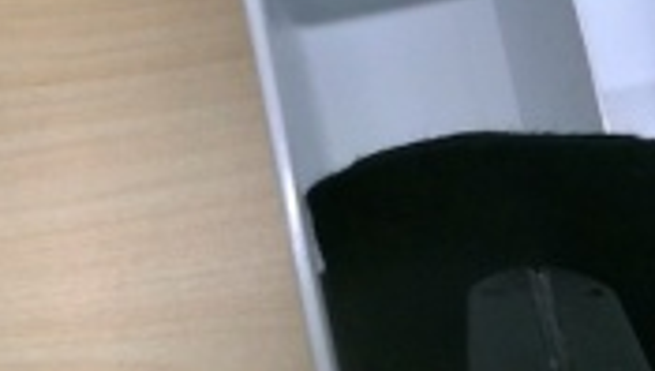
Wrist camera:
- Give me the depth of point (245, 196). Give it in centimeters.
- 21.0 cm
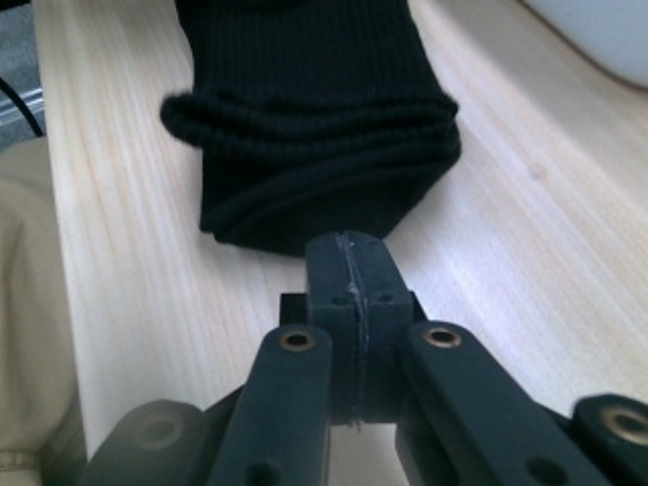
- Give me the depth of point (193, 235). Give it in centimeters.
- 14.0 cm
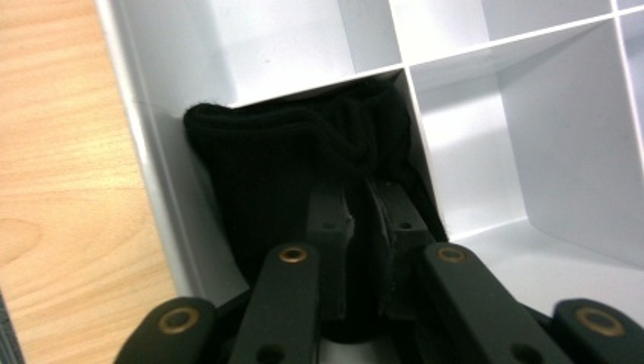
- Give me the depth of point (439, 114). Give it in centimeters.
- 14.3 cm
